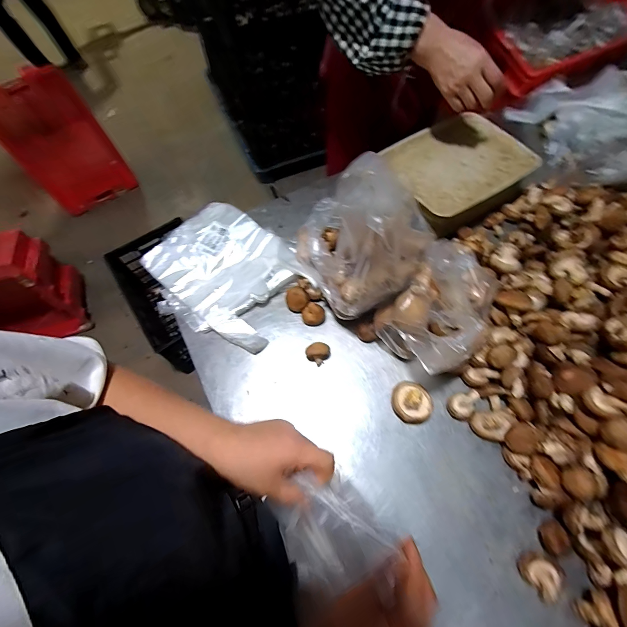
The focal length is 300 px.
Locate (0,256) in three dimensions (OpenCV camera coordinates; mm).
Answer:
(-1245, -227, 1203)

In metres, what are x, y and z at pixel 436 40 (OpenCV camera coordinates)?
(0.217, -0.481, 0.532)

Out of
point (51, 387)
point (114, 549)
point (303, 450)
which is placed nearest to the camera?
point (114, 549)

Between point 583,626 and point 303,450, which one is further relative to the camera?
point 583,626

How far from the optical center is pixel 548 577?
39.1 cm

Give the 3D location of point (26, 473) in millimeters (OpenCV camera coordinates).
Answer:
(-160, 89, 169)

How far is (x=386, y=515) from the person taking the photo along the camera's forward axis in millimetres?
446

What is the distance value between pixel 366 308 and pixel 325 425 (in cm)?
20.9

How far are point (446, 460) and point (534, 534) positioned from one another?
0.147m

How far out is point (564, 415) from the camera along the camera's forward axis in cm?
45.1

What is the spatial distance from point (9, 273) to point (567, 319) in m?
1.666

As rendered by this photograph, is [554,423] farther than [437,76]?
No

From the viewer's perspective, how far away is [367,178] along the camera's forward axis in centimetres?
35.8

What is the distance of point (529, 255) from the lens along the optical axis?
602 mm

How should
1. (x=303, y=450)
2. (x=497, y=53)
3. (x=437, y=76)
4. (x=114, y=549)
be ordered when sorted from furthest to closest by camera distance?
1. (x=497, y=53)
2. (x=437, y=76)
3. (x=303, y=450)
4. (x=114, y=549)

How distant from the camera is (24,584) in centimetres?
14.0

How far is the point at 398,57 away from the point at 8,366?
0.721 m

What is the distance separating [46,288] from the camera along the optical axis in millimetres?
1178

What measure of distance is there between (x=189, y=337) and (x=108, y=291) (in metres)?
1.337

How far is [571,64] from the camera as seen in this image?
87.3cm

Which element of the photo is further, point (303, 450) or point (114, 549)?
point (303, 450)

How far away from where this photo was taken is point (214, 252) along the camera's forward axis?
61.7cm

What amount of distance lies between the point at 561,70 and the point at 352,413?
115.3 cm
